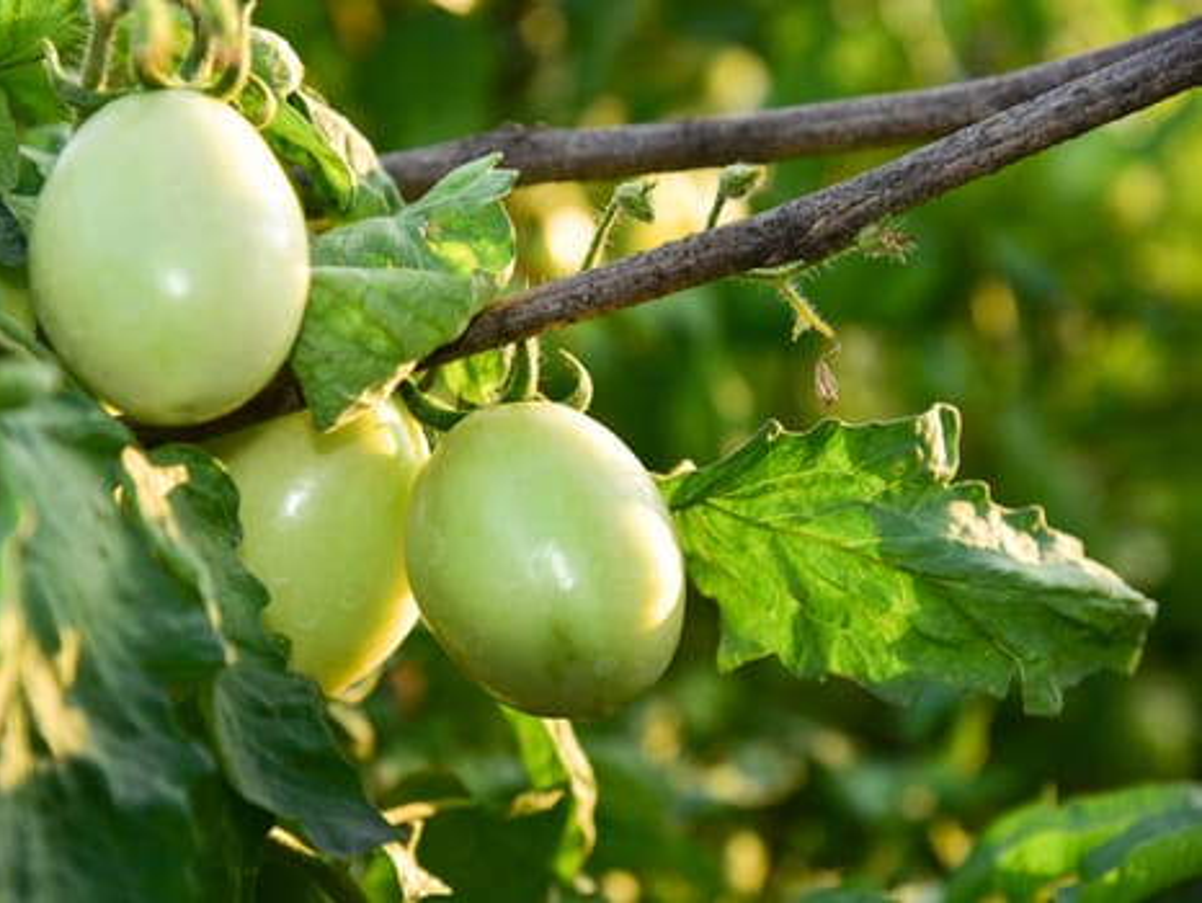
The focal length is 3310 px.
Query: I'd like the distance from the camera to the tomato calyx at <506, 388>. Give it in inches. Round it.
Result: ~23 in.
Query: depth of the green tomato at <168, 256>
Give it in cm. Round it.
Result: ~51 cm.
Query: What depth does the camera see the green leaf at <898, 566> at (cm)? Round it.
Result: ~57 cm.
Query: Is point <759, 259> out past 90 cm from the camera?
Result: No.
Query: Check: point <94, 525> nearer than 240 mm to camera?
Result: No.
